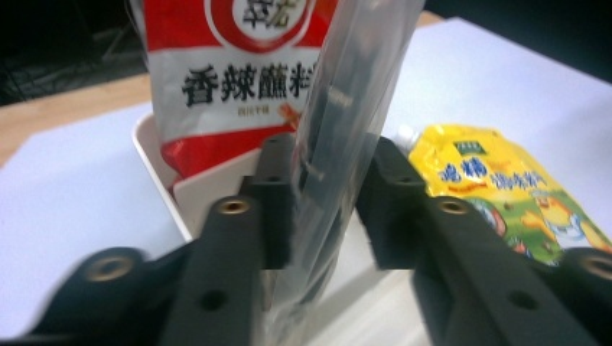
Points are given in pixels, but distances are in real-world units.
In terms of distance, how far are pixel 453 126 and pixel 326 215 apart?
1.026 ft

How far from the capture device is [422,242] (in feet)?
0.254

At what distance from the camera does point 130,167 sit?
0.294 metres

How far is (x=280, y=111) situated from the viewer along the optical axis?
0.246 metres

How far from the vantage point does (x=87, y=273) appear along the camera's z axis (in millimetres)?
61

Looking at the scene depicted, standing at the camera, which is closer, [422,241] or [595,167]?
[422,241]

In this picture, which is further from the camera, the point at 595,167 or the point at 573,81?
the point at 573,81

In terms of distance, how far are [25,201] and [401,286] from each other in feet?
1.028

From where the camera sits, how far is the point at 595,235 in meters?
0.258

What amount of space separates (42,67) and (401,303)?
2.022 meters

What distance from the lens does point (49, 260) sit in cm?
22.7

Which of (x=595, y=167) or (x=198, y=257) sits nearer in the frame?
(x=198, y=257)

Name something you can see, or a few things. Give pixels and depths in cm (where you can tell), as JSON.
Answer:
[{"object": "white tray", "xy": [155, 154]}, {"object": "red-and-white packet", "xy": [230, 80], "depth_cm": 20.8}]

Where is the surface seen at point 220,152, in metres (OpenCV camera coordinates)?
(-0.060, -0.015, 0.221)

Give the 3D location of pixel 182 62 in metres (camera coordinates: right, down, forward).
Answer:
(-0.070, -0.063, 0.178)

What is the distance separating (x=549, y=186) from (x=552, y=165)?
2.47 inches

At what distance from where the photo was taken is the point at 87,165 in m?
0.293

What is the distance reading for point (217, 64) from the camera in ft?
0.640
